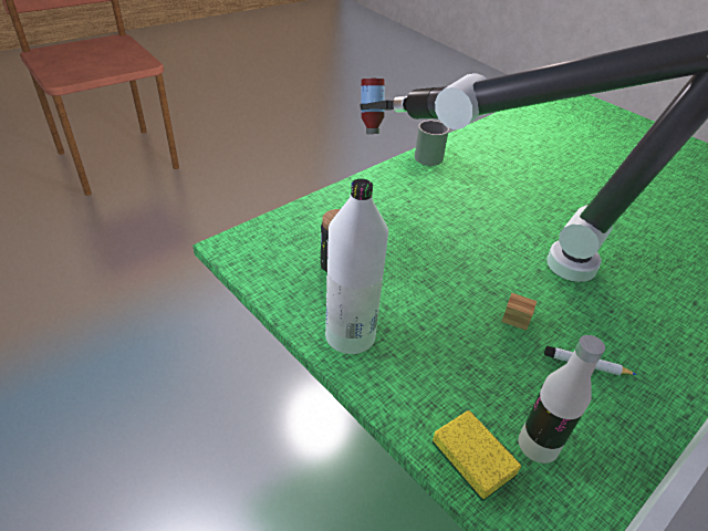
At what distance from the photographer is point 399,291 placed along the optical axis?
1.041 m

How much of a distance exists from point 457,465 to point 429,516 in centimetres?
67.4

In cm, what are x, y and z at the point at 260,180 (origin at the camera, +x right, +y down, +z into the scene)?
(-41.0, -37.1, 239.5)

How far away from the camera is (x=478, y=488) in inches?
29.12

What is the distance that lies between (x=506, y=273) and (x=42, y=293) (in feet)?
5.032

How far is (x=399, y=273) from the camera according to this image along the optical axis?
42.43 inches

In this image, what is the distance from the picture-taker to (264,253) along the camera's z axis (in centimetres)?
110.0

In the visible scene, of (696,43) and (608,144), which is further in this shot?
(608,144)

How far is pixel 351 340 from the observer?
89.8 cm

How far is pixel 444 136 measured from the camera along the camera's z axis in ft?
4.394

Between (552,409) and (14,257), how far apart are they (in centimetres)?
193.2

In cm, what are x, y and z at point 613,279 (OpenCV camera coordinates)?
(52.3, 2.8, 110.1)

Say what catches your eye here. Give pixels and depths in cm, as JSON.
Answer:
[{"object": "mug", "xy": [430, 143], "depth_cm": 134.3}, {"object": "marker", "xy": [601, 365], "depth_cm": 91.4}, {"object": "bottle", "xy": [372, 95], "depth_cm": 119.7}, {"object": "sponge", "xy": [476, 455], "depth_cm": 76.4}]

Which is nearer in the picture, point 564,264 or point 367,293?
point 367,293

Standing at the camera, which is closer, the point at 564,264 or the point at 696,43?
the point at 696,43

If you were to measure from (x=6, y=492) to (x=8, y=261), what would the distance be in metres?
0.907

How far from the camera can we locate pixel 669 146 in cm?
86.8

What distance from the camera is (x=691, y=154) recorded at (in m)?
1.506
